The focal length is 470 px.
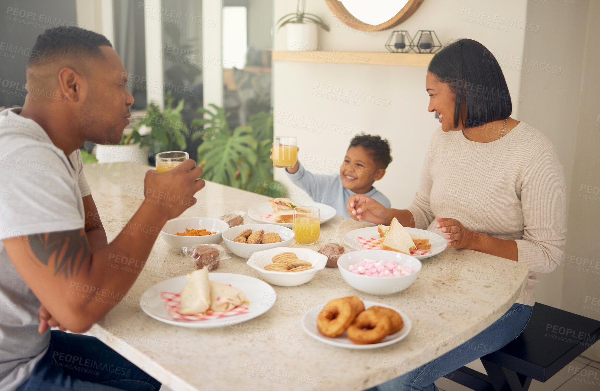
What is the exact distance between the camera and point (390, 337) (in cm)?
95

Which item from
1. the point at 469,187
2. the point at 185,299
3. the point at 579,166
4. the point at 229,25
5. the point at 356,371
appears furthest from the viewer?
the point at 229,25

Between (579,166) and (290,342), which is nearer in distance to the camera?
(290,342)

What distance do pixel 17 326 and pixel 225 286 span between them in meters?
0.47

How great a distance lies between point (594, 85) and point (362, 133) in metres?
1.24

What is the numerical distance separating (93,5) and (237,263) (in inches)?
189

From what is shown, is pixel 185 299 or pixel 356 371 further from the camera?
pixel 185 299

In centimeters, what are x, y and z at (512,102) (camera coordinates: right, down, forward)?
(102, -45, 225)

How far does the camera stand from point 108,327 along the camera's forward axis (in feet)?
3.30

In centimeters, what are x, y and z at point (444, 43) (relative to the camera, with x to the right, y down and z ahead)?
(77, -81, 247)

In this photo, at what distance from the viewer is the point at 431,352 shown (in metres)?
0.93

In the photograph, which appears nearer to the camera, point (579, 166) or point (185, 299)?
point (185, 299)

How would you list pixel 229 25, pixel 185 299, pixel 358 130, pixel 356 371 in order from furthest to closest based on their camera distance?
pixel 229 25, pixel 358 130, pixel 185 299, pixel 356 371

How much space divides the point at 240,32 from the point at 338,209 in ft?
7.58

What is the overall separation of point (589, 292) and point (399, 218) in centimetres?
146

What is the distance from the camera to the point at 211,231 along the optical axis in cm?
153

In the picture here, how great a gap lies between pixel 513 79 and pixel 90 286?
81.1 inches

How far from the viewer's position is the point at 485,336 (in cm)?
144

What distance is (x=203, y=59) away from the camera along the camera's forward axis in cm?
452

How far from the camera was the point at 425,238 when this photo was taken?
144 cm

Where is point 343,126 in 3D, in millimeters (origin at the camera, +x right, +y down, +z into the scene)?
(288, -453, 3070)

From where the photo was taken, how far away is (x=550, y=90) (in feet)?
7.70

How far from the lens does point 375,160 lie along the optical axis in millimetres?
2527
